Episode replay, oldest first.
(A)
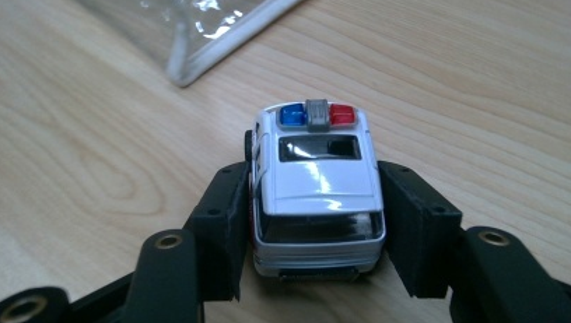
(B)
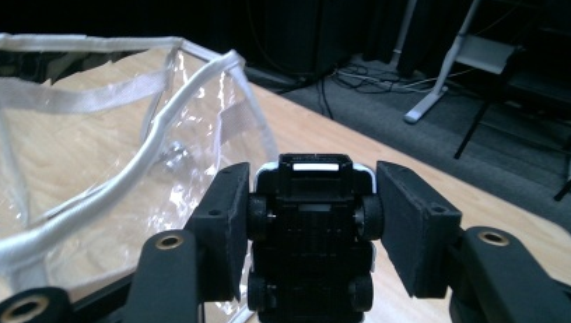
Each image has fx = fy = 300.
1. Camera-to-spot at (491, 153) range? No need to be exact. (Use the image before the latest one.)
roughly 13 cm
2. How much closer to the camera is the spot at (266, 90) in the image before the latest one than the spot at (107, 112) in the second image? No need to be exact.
34 cm
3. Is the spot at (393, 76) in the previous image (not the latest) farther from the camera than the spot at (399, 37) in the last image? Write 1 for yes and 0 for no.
0
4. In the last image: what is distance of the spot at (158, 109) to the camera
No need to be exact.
roughly 37 cm
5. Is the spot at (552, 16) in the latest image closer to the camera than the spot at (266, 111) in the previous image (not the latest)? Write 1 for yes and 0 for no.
0
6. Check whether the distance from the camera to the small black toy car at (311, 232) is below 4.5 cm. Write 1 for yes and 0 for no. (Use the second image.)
0
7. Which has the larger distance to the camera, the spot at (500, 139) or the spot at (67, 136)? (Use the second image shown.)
the spot at (500, 139)
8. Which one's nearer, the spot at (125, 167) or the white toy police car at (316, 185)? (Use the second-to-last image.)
the white toy police car at (316, 185)
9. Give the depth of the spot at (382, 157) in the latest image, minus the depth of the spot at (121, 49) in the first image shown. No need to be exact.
28 cm
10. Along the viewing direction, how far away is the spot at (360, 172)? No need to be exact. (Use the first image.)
roughly 8 cm
